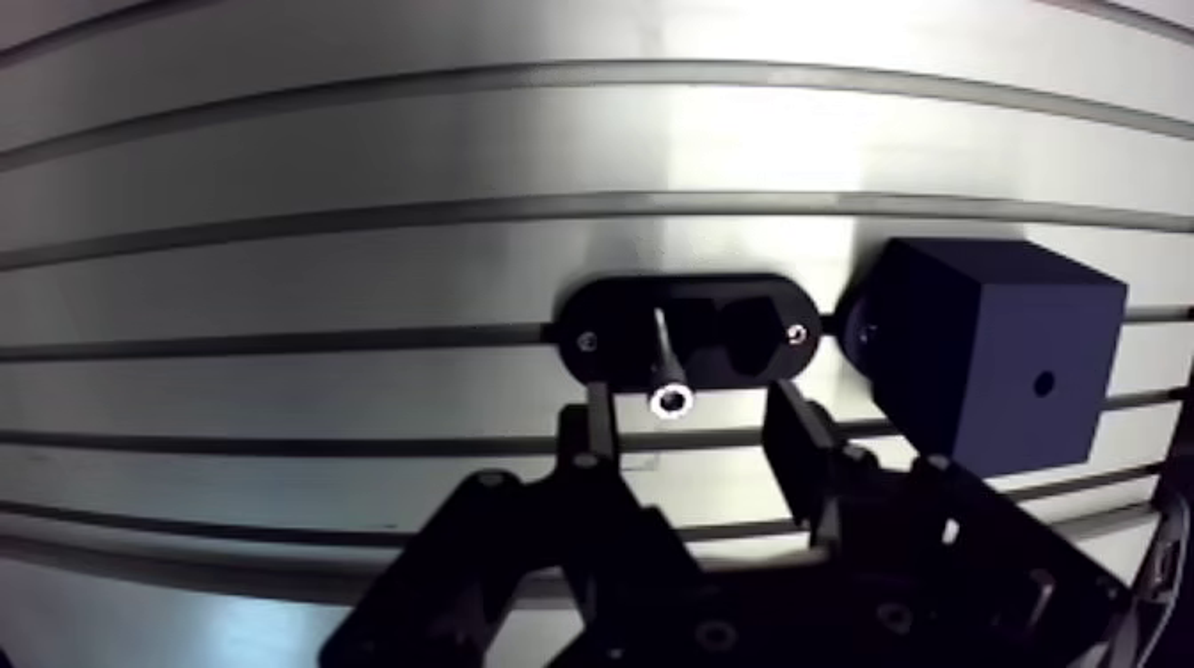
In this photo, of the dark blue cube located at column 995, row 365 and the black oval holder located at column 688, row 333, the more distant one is the black oval holder.
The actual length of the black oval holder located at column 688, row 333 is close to 10.4 centimetres.
